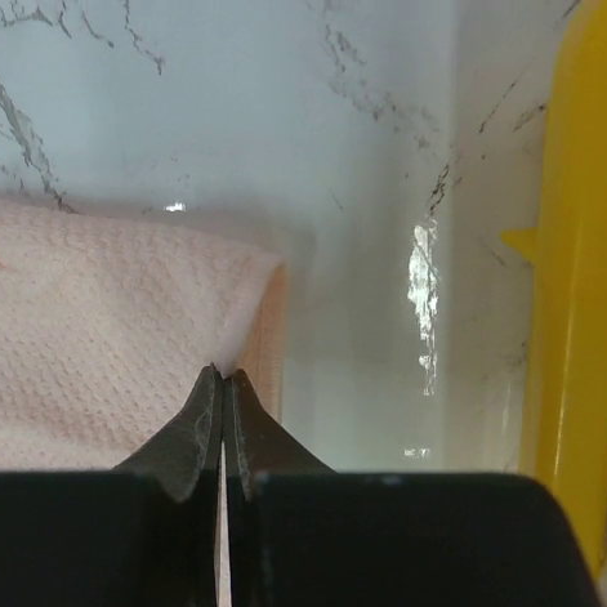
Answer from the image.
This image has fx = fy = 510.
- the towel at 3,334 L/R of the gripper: left
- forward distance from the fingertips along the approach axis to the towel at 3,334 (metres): 0.027
